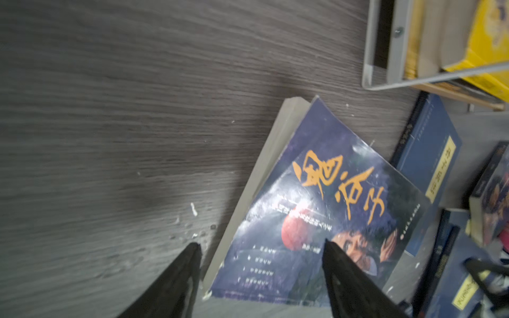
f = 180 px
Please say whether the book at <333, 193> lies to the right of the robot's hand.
Yes

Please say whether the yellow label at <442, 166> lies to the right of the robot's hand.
Yes

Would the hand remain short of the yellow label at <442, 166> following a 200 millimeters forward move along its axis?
No

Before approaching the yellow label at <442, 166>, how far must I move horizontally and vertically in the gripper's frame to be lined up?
Right by 26.8 centimeters, down by 4.6 centimeters

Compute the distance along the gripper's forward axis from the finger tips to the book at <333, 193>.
5.4 centimeters

